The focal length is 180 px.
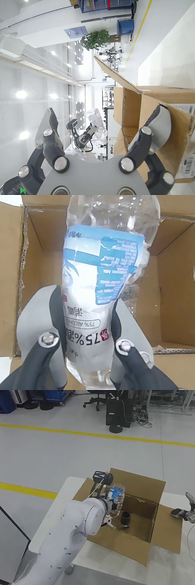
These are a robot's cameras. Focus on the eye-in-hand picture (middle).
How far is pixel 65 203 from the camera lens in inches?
11.20

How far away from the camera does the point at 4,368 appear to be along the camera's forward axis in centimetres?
37.0

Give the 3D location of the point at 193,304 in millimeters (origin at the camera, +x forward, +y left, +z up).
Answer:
(319, -172, -22)

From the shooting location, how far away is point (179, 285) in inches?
14.37

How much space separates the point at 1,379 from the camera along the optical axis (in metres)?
0.365

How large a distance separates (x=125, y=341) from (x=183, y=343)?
301 millimetres

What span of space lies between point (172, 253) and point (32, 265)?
0.293 m

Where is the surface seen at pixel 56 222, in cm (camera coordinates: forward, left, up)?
(31.9, 7.2, 12.4)

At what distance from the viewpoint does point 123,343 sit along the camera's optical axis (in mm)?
93

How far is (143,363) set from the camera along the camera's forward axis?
82 millimetres

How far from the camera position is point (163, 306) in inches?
16.86

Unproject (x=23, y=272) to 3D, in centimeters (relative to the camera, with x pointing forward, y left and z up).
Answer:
(26.4, 11.1, 3.0)

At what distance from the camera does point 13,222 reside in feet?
0.875

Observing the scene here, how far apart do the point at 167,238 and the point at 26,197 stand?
10.99 inches

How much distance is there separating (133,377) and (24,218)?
11.22 inches

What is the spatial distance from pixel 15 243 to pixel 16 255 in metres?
0.019

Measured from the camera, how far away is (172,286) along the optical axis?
15.48 inches
